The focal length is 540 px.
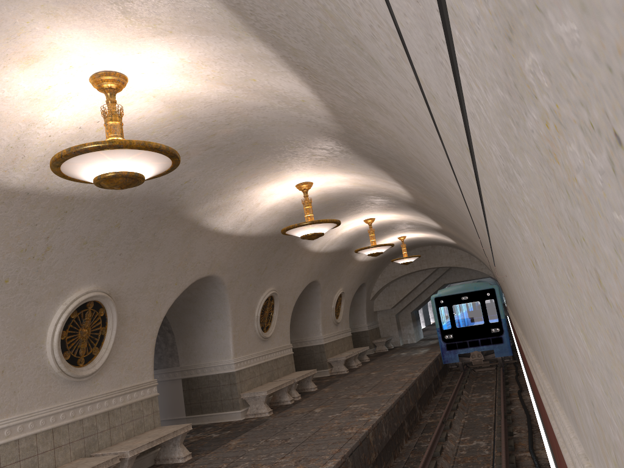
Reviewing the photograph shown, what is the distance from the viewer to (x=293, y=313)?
673 inches

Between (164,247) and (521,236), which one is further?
(164,247)

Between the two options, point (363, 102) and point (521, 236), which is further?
point (363, 102)

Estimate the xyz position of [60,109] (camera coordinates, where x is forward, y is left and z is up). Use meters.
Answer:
(4.78, 2.23, 1.10)

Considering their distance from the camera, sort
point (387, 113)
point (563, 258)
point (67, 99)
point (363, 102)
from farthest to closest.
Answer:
point (67, 99) > point (363, 102) > point (387, 113) > point (563, 258)

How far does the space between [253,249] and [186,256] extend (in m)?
2.20

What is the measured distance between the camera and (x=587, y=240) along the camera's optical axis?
0.46 meters

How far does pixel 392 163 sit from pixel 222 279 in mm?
5359

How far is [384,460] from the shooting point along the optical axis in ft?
30.6

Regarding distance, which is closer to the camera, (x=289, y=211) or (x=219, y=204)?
(x=219, y=204)

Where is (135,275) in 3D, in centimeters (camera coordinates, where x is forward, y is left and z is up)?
(792, 259, -60)

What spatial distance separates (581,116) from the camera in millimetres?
324

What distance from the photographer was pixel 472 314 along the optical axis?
56.5 ft

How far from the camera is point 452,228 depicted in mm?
11508

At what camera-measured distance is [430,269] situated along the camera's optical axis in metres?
23.3

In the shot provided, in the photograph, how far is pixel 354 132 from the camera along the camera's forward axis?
5.27 meters

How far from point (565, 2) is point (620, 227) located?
0.50 ft

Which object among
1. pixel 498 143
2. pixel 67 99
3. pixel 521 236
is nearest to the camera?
pixel 498 143

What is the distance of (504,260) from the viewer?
9.18 feet

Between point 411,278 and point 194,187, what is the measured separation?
17248mm

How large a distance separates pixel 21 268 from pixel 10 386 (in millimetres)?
1368

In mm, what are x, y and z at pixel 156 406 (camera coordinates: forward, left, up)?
(8547, 2463, -2732)

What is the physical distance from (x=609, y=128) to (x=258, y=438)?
9.32 m
